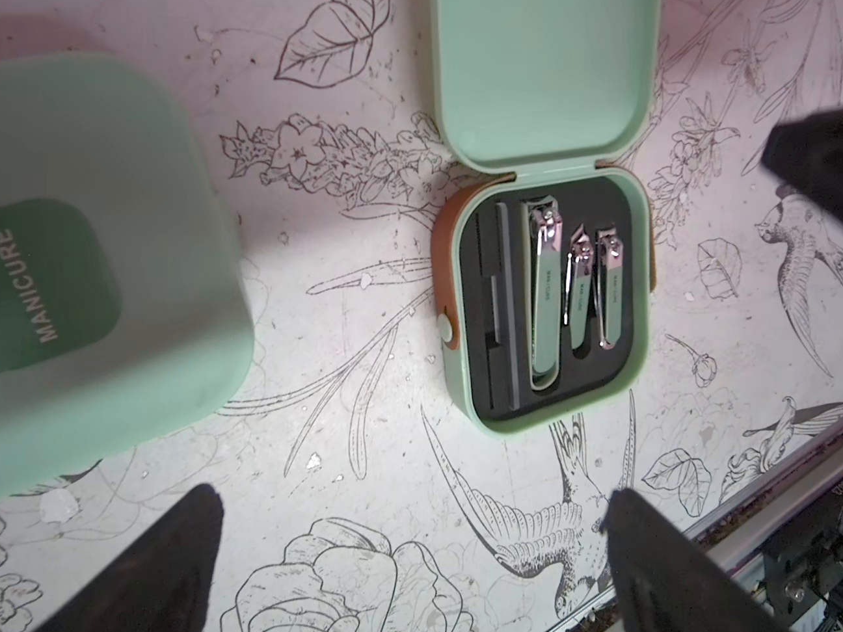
Best lateral move for the gripper to clear the dark green label @ 11,268: right.
The gripper backs away from the mint-green case @ 32,328 by moving to the right.
